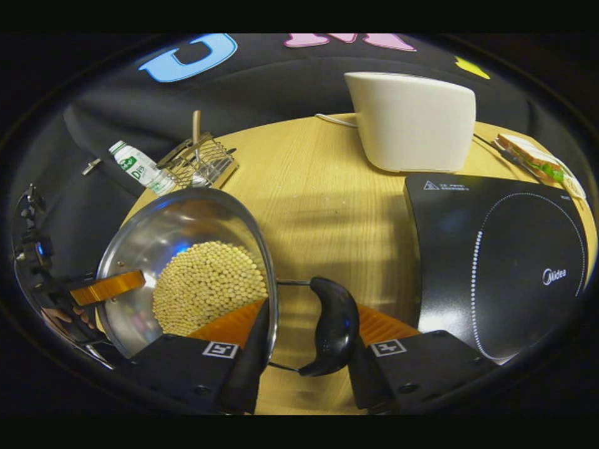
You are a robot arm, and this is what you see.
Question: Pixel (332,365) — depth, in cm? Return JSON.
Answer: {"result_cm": 7.1}

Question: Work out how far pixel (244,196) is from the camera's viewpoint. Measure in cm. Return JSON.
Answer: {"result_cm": 26.5}

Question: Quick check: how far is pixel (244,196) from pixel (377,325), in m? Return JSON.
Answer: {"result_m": 0.244}

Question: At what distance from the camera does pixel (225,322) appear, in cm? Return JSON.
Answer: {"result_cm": 9.5}

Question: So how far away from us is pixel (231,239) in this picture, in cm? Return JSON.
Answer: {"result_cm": 19.8}

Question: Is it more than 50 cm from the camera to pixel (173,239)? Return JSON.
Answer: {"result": false}

